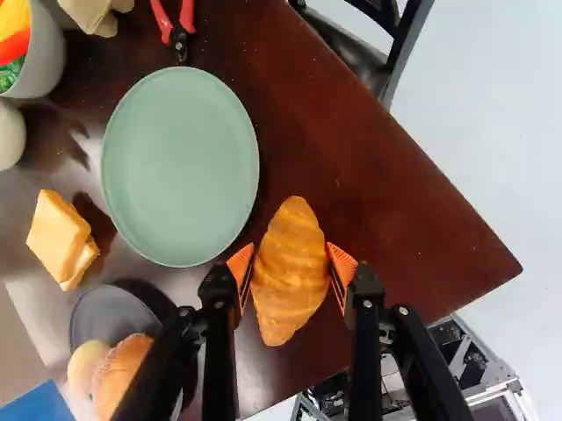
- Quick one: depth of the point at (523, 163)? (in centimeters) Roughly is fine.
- The camera is separated from the point at (523, 163) by 76 cm.
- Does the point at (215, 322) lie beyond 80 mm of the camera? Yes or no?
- yes
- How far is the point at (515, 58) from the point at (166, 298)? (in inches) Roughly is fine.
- A string stretched from the point at (515, 58) to the point at (166, 298) would measure 52 in.
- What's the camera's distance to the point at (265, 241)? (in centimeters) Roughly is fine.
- The point at (265, 241) appears at a camera distance of 17 cm.
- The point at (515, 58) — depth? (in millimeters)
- The distance between the lens and the point at (515, 58) is 734 mm.
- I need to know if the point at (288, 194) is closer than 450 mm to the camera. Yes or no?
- yes
